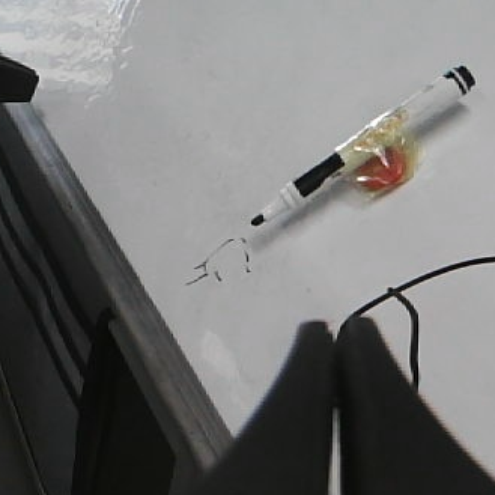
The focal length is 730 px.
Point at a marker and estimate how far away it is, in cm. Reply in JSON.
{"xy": [455, 83], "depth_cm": 40.0}
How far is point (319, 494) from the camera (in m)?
0.069
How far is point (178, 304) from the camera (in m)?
0.402
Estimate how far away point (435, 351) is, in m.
0.330
